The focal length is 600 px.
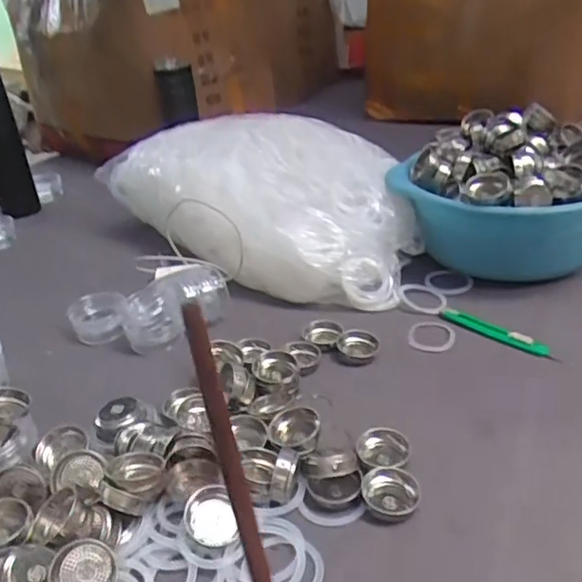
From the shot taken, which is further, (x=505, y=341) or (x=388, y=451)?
(x=505, y=341)

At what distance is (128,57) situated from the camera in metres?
1.09

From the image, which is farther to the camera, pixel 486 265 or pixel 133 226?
pixel 133 226

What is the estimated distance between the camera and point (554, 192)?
0.67 meters

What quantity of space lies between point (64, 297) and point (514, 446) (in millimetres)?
766

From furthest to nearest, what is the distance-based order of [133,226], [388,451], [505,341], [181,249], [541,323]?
[133,226]
[181,249]
[541,323]
[505,341]
[388,451]

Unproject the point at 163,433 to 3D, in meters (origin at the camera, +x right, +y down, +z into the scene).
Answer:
(-0.109, 0.121, 0.515)

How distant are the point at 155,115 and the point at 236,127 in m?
0.42

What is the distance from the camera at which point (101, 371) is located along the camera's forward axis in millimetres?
705

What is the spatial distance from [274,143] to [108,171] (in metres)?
0.30

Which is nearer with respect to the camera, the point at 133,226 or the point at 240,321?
the point at 240,321

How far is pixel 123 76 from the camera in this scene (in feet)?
3.72

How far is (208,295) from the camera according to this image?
2.337 feet

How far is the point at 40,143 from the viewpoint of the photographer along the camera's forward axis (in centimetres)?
151.8

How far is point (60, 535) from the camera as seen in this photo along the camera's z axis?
44.7 centimetres

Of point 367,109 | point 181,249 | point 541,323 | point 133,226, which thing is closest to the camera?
point 541,323

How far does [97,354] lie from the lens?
2.315ft

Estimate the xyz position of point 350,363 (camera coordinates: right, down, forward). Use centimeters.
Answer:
(6.2, 7.6, 63.4)

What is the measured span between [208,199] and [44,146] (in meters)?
0.92

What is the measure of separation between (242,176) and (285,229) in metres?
0.11

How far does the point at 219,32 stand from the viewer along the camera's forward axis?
1.22m

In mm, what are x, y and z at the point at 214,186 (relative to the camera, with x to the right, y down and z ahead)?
(-100, -136, 788)

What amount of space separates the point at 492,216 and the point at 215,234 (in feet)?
1.11
